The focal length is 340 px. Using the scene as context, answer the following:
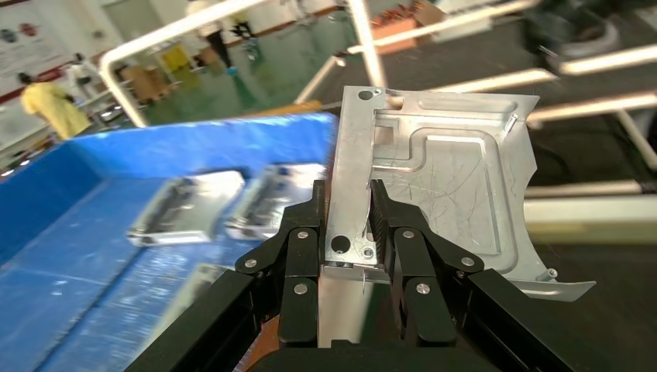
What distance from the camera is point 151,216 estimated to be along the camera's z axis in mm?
431

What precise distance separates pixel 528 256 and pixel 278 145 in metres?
0.339

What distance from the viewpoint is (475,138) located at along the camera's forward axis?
0.688ft

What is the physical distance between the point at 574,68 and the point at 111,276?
42.13 inches

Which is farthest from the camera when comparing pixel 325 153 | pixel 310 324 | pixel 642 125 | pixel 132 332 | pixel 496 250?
pixel 642 125

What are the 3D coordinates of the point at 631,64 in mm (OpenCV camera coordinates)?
(744, -309, 823)

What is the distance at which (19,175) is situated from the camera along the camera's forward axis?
19.70 inches

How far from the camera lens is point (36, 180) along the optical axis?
20.38 inches

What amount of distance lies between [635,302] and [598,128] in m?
1.146

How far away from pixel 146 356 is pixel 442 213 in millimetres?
152

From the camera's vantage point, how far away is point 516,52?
3.555ft

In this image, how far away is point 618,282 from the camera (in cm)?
42.5

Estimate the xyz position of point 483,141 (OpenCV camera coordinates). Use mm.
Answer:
(96, -30, 208)

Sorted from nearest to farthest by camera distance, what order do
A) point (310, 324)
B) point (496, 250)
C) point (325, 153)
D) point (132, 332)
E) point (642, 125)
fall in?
1. point (310, 324)
2. point (496, 250)
3. point (132, 332)
4. point (325, 153)
5. point (642, 125)

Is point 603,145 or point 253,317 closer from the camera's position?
point 253,317

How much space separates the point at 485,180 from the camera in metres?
0.193

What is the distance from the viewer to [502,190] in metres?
0.187

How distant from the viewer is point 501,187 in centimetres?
18.8

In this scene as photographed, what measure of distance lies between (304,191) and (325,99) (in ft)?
3.181

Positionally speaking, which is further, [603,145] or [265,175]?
[603,145]

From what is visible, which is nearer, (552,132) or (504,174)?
(504,174)

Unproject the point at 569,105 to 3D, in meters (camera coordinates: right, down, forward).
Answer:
(0.617, -0.217, 0.860)

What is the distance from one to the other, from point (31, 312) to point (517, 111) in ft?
1.720
